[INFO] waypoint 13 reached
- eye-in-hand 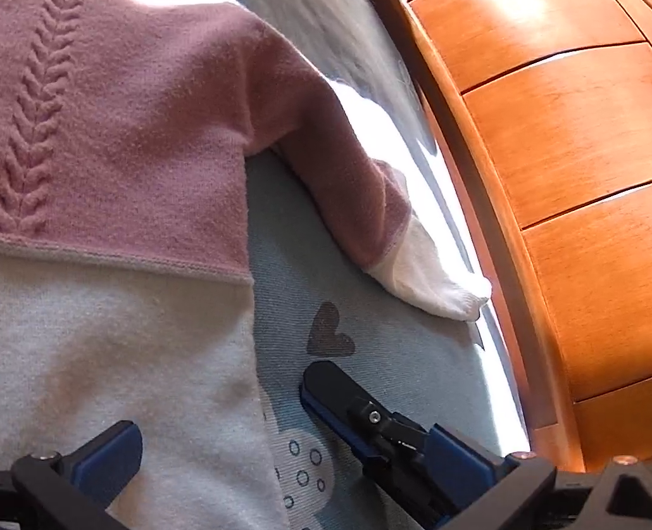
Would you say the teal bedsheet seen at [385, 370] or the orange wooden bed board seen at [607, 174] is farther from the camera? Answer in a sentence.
The orange wooden bed board is farther.
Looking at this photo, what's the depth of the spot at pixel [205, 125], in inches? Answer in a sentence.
I'd say 9 in.
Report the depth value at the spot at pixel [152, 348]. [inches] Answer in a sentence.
It's roughly 6 in from the lens.
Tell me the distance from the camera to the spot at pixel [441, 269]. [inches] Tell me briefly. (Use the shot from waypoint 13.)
About 18 in from the camera.
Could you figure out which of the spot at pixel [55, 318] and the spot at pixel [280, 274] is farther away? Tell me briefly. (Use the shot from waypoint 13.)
The spot at pixel [280, 274].
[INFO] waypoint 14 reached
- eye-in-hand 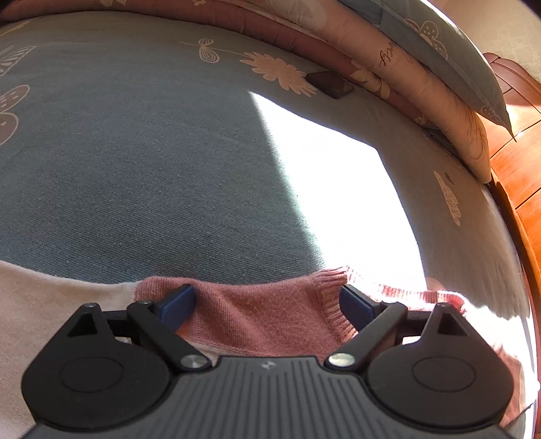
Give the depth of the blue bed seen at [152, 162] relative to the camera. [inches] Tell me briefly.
About 7 in.
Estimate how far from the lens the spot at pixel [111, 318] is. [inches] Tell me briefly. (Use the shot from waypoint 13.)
Looks like 6 in.
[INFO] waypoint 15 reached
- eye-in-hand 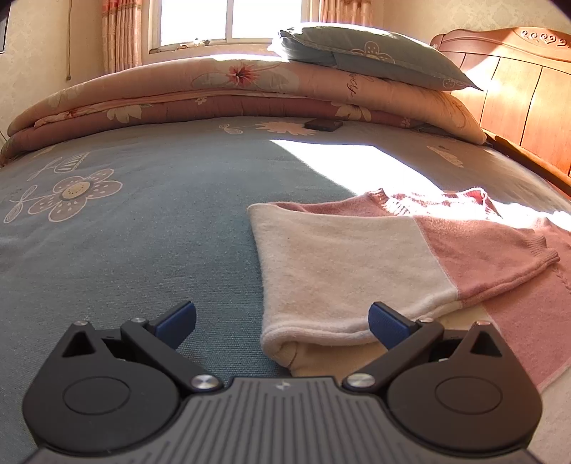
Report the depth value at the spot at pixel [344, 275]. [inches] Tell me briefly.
Approximately 8 in.
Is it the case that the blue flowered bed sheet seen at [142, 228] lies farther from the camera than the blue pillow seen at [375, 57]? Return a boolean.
False
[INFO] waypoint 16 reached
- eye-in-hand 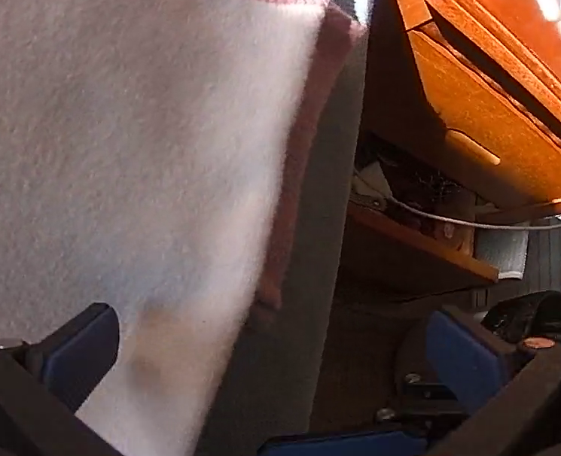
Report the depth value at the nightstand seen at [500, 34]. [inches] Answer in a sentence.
The camera is 15 in from the nightstand seen at [500, 34].
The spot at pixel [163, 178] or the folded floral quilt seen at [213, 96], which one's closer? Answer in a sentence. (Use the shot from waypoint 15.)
The spot at pixel [163, 178] is in front.
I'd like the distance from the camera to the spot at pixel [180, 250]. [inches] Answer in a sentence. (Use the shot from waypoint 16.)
I'd say 7 in.
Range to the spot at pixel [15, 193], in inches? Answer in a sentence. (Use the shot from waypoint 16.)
The camera is 6 in from the spot at pixel [15, 193].
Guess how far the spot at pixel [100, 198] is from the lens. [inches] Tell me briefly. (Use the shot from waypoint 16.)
Looks like 7 in.
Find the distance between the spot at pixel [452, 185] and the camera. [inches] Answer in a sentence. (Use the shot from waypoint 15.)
It's roughly 15 in from the lens.
